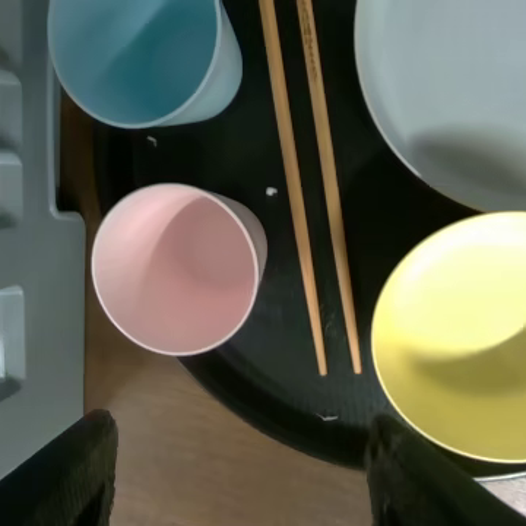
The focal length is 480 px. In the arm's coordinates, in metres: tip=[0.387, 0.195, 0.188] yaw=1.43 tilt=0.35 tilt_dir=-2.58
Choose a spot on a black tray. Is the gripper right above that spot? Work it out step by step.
Black tray: at (218, 154)
Spot straight below the gripper: (315, 271)
Error right in the image ≈ -0.058 m
Error up in the image ≈ 0.068 m
Image right, in the arm's axes = (cos(yaw), sin(yaw)) = (cos(1.43), sin(1.43)) = (0.140, 0.990)
Image up, in the arm's axes = (-sin(yaw), cos(yaw)) = (-0.990, 0.140)
Move = error right × image right + error up × image up = -0.058 × (0.140, 0.990) + 0.068 × (-0.990, 0.140) = (-0.075, -0.048) m
Goal = tip + move = (0.387, 0.195) + (-0.075, -0.048) = (0.312, 0.147) m
Distance to move = √((-0.075)² + (-0.048)²) = 0.089 m
Lined up (within 0.02 m)? 0.089 ≥ 0.02, so no
